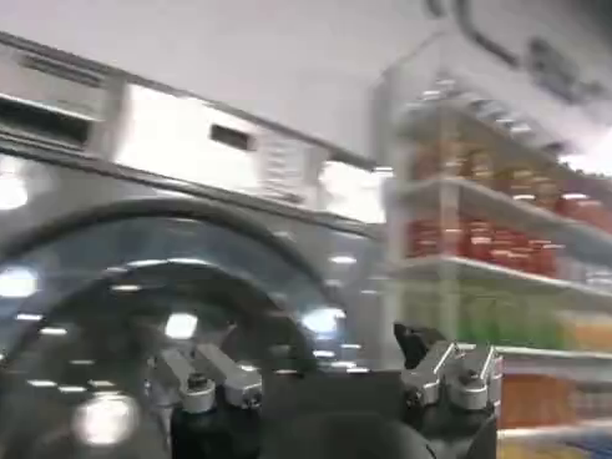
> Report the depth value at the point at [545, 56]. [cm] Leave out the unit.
309.3
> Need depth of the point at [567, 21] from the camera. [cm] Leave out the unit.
342.6
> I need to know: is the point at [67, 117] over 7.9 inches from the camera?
yes
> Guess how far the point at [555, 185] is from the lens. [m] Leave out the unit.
2.308
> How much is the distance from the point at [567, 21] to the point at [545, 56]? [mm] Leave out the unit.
657
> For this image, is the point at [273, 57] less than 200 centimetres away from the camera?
yes
